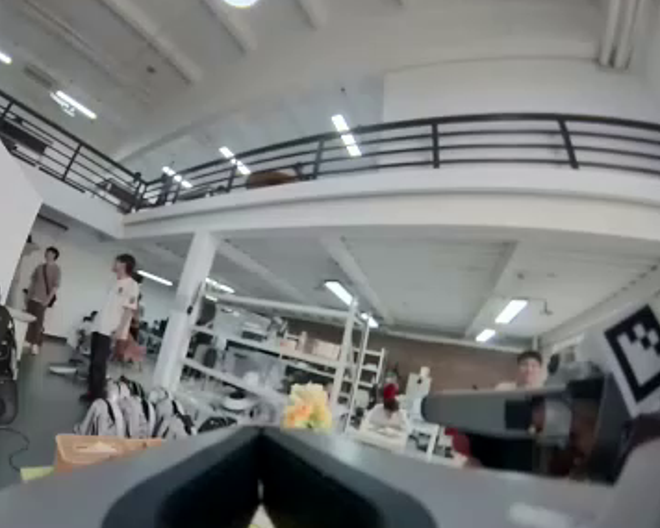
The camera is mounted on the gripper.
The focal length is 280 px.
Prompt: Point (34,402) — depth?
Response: roughly 58.1 inches

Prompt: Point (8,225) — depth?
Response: roughly 65.0 inches

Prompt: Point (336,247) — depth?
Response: roughly 141.3 inches

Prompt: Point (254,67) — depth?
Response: roughly 183.8 inches

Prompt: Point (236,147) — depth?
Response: roughly 260.7 inches

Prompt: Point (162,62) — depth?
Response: roughly 177.0 inches

